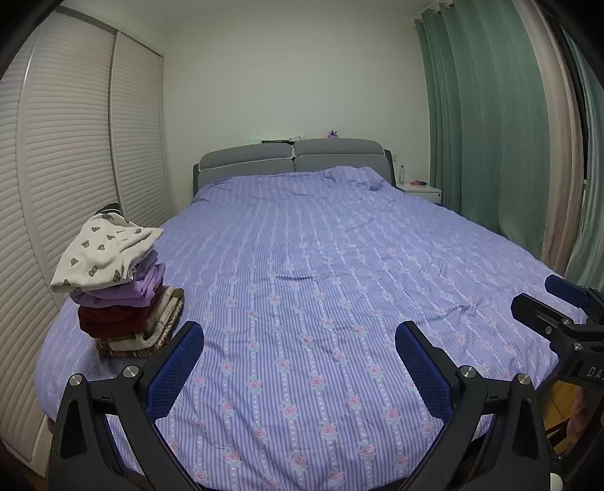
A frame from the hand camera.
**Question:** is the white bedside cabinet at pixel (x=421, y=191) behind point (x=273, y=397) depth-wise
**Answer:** yes

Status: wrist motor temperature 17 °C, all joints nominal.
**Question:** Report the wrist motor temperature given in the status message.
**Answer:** The wrist motor temperature is 17 °C.

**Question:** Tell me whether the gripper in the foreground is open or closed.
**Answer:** The gripper is open.

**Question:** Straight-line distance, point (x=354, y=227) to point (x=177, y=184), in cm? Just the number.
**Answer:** 212.5

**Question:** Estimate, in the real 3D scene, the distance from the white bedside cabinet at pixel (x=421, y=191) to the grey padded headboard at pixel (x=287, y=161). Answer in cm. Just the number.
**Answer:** 137.8

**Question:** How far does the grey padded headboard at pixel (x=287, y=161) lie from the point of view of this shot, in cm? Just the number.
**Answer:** 193.8

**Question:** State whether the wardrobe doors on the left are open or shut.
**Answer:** Shut.

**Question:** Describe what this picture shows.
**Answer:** A bedroom with a large bed under a purple floral striped cover, a stack of clothes on its left side, green curtains on the right, and black robot grippers in the foreground.

